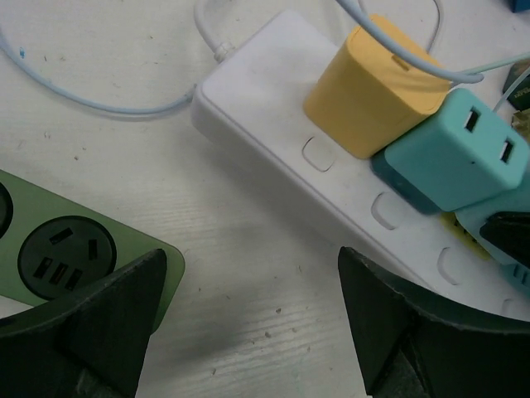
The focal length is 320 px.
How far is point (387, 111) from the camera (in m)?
0.121
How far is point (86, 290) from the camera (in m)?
0.097
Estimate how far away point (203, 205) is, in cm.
19.3
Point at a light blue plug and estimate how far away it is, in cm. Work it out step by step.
Pixel: (460, 157)
Opposite edges: (422, 124), (486, 199)
Size in pixels = √((486 - 422)² + (199 - 124)²) = 99 px
Physical size ≈ 3.9 cm
Distance = focal length × physical size / size in pixels = 320 × 3.9 / 99 = 12.6 cm
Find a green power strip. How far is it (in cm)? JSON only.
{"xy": [60, 245], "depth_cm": 13.6}
